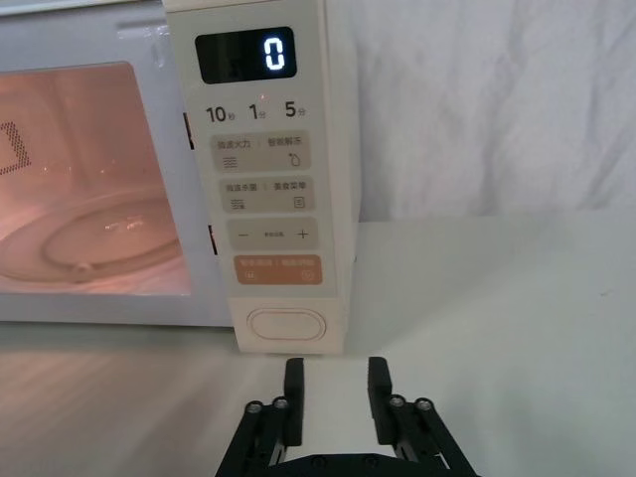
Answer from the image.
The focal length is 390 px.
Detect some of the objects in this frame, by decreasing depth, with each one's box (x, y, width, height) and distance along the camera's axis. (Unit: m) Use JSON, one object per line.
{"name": "white curtain", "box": [354, 0, 282, 221], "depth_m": 0.528}
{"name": "white microwave oven", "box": [0, 0, 360, 353], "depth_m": 0.235}

